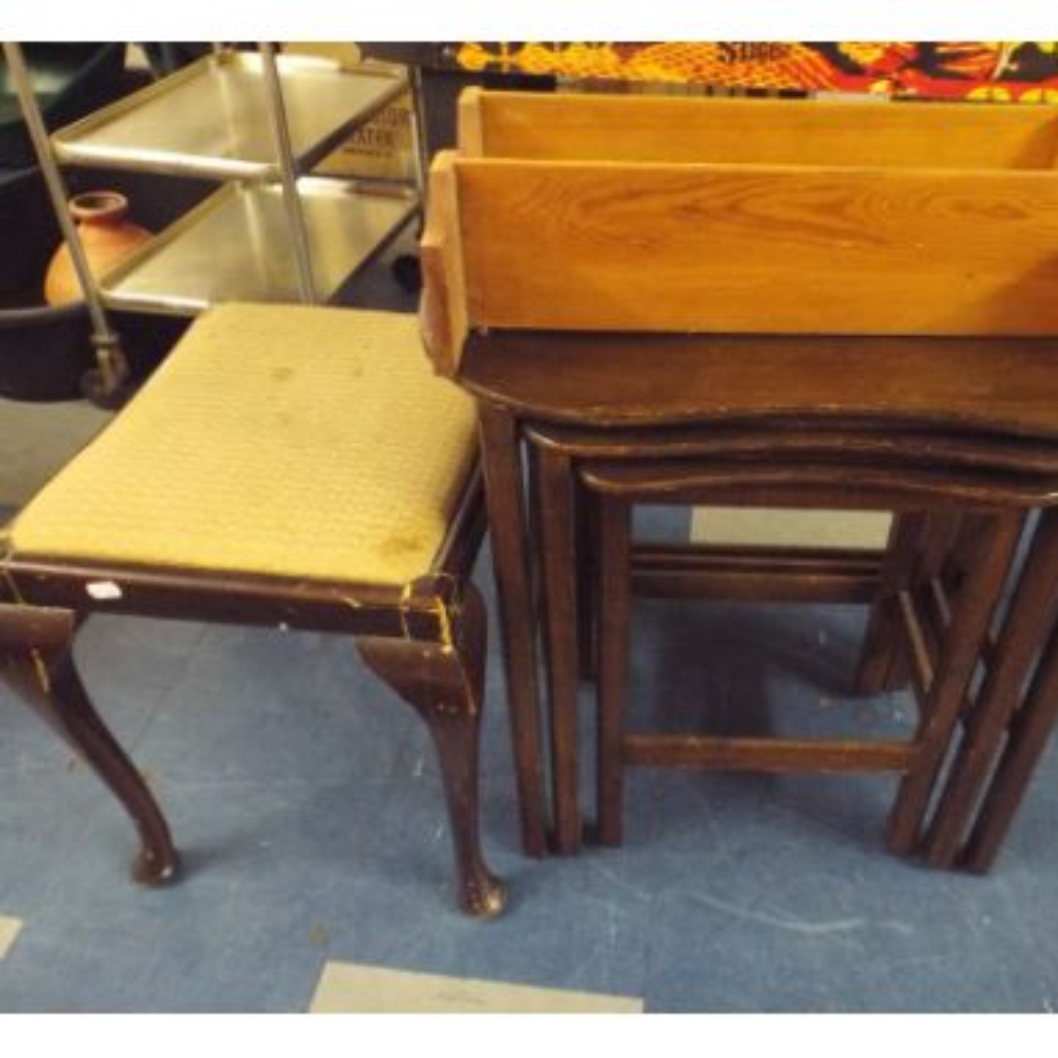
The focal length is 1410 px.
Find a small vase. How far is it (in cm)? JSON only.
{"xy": [95, 242], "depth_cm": 194.0}
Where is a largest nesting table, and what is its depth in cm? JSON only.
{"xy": [837, 408], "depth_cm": 105.4}
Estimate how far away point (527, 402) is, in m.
1.055
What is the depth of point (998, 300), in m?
1.104
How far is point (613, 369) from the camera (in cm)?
108.4
